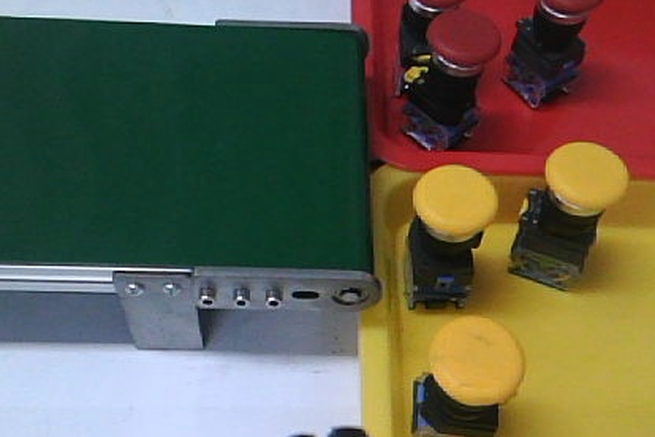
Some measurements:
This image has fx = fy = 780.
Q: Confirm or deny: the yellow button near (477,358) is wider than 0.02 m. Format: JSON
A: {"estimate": true}
